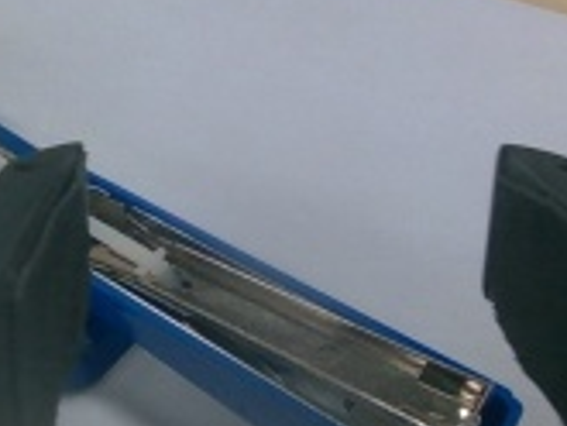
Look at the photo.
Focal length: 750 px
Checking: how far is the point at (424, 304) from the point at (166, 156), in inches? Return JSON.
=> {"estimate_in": 3.5}
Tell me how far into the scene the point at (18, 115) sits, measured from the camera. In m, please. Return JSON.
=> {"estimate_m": 0.240}
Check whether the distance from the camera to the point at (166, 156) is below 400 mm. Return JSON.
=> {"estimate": true}
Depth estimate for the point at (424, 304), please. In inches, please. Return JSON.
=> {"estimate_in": 7.5}
